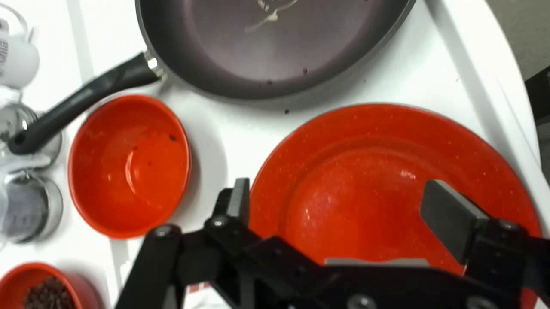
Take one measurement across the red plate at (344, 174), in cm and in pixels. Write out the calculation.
True size ≈ 23.8 cm
Edges: (257, 176), (528, 196)
Apparent size = √((528 - 257)² + (196 - 176)²) = 272 px
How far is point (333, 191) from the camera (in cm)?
32.3
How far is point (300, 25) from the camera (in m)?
0.35
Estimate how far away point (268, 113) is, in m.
0.35
